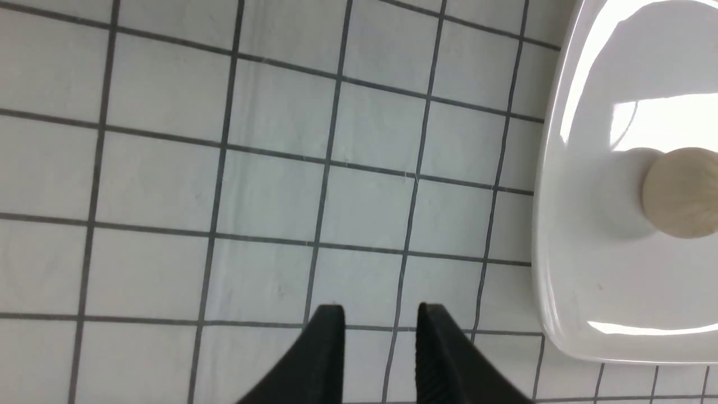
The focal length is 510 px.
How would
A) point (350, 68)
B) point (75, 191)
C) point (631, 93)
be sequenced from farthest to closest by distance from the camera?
1. point (631, 93)
2. point (350, 68)
3. point (75, 191)

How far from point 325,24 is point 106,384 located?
7.30 inches

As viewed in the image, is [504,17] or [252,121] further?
[504,17]

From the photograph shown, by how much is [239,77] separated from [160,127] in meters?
0.04

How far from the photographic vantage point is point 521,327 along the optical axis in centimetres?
28.3

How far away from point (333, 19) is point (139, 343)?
0.552ft

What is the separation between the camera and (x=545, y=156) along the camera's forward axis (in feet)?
0.87

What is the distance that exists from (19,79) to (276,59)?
101 millimetres

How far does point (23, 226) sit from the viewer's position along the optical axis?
0.20 metres

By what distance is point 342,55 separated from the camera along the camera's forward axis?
23.7 centimetres

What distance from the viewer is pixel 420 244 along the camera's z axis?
25.9 centimetres

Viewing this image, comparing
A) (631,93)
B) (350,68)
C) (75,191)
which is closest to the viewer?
(75,191)

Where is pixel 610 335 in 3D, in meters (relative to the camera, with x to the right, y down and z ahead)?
(0.148, 0.076, 0.304)

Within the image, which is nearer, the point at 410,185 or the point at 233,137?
the point at 233,137

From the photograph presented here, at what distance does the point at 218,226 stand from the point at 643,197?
235mm

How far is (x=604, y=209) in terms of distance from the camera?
0.29m

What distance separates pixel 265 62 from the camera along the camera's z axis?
226 millimetres

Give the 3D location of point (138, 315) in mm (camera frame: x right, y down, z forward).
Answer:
(-96, 46, 220)

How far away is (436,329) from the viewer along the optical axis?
100 mm

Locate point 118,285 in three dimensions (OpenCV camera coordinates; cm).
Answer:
(-10.3, 3.3, 21.6)

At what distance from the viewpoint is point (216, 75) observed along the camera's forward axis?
0.723 feet

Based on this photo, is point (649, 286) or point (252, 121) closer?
point (252, 121)

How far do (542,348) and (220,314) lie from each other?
0.18 m
